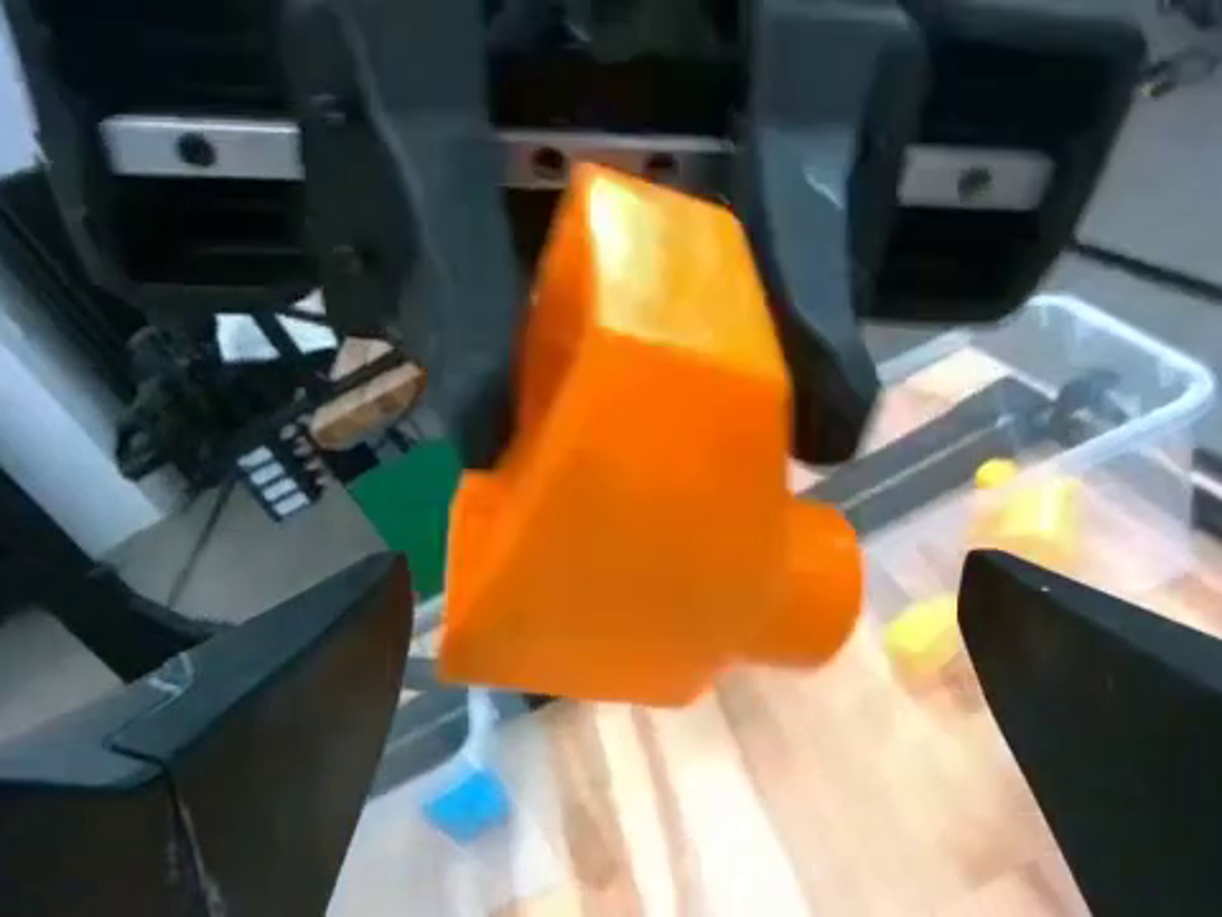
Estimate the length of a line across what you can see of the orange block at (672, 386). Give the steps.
True span ≈ 5.9 cm
Endpoints: (641, 701), (691, 199)
Apparent span = sqrt((691 - 641)^2 + (701 - 199)^2) = 504 px
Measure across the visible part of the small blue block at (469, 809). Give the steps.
True span ≈ 5.2 cm
Endpoints: (440, 831), (502, 786)
Apparent span = sqrt((502 - 440)^2 + (831 - 786)^2) = 77 px
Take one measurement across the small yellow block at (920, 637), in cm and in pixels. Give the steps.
True span ≈ 4.8 cm
Endpoints: (919, 604), (923, 675)
Apparent span = sqrt((923 - 919)^2 + (675 - 604)^2) = 71 px
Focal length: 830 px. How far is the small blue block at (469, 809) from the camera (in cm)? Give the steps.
Distance = focal length * true span / apparent span = 830 * 5.2 / 77 = 56.1 cm
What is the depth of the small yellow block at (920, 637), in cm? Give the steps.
Distance = focal length * true span / apparent span = 830 * 4.8 / 71 = 56.1 cm
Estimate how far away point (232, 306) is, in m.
0.158
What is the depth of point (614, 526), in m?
0.084
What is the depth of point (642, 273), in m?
0.083
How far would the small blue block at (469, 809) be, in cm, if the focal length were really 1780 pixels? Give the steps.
Distance = focal length * true span / apparent span = 1780 * 5.2 / 77 = 120.2 cm
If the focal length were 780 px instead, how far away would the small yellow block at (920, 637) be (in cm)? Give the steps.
Distance = focal length * true span / apparent span = 780 * 4.8 / 71 = 52.7 cm
